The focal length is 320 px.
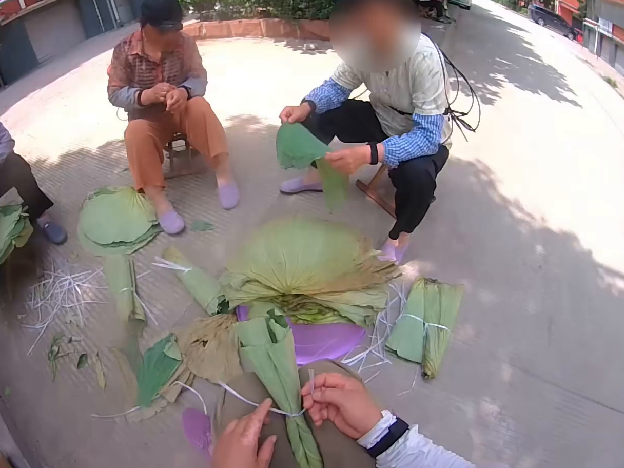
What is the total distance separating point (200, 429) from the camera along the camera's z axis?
30.91 inches

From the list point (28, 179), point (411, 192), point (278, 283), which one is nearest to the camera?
point (278, 283)

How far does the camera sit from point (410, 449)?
357 millimetres

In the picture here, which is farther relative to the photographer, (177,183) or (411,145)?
(177,183)

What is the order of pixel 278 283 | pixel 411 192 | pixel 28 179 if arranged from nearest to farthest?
pixel 278 283 → pixel 411 192 → pixel 28 179

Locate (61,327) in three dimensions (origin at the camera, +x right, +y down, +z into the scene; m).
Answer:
(-1.017, 0.402, 0.962)

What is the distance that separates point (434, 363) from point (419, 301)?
0.797 feet

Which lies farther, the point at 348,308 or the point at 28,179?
the point at 28,179

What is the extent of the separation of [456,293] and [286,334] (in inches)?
34.70

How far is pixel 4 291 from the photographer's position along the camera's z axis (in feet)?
3.356

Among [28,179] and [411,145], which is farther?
[28,179]

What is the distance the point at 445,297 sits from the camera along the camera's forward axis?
3.594ft

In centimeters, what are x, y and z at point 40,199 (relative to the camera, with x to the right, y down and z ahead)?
(-141.1, -19.6, 120.0)

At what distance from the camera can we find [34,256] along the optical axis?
114.9cm

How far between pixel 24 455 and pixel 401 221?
157.6cm

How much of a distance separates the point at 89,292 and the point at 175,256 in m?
0.433

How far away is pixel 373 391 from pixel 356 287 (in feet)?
1.099

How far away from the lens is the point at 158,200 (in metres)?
1.267

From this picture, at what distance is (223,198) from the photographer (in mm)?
1459

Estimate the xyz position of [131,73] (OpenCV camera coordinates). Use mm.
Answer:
(-783, -755, 1136)

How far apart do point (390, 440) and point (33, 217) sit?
6.122 feet

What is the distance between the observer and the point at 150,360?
888mm

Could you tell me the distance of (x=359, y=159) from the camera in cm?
86.1
